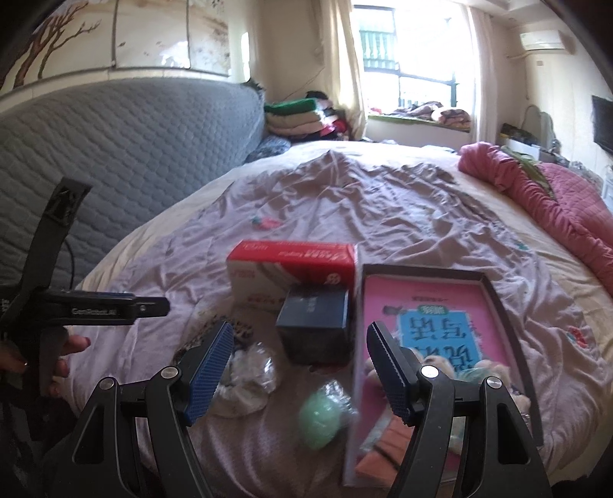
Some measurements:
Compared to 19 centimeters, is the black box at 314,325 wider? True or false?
False

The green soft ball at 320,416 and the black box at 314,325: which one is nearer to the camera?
Pretty sure it's the green soft ball.

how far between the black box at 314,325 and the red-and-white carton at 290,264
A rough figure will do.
9 centimeters

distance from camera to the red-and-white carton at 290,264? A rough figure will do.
Roughly 30 centimeters from the viewpoint.

